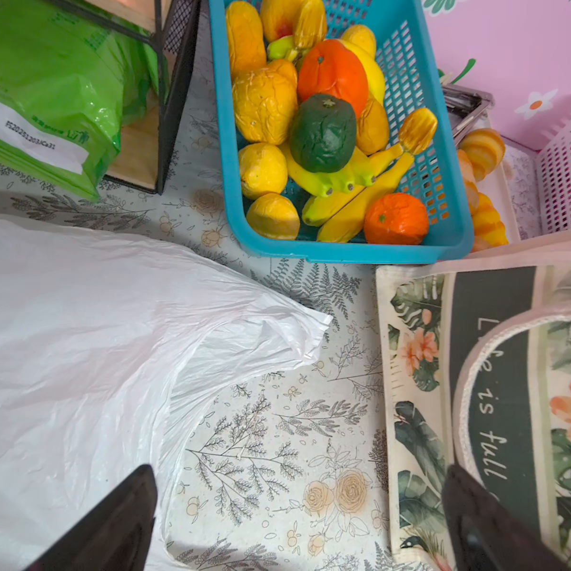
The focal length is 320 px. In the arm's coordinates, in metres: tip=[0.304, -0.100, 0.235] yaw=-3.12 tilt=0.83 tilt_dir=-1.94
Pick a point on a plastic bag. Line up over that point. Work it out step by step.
Plastic bag: at (5, 346)
Spot straight below the gripper: (203, 427)
Gap right in the image ≈ -0.151 m
Gap up in the image ≈ 0.060 m
Image right, in the arm's axes = (cos(yaw), sin(yaw)) = (cos(-3.12), sin(-3.12)) = (-1.000, -0.022)
Image up, in the arm's axes = (-sin(yaw), cos(yaw)) = (0.022, -1.000)
Move = gap right · image right + gap up · image up = -0.151 · (-1.000, -0.022) + 0.060 · (0.022, -1.000) = (0.152, -0.057) m
New position = tip + move = (0.304, -0.100) + (0.152, -0.057) = (0.456, -0.157) m
Distance to move = √(0.152² + (-0.057)²) = 0.162 m
Lined up to begin with (within 0.02 m)? 0.162 ≥ 0.02, so no
